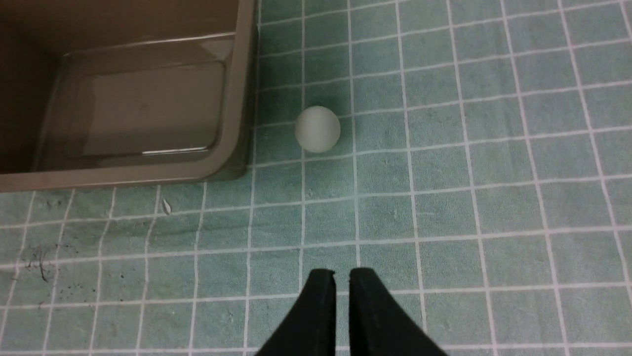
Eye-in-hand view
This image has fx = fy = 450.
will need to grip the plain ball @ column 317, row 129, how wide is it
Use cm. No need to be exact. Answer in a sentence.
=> A gripper closing on the plain ball @ column 317, row 129 needs an opening of about 4 cm.
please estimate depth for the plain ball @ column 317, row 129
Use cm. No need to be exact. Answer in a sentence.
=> The depth of the plain ball @ column 317, row 129 is 38 cm.
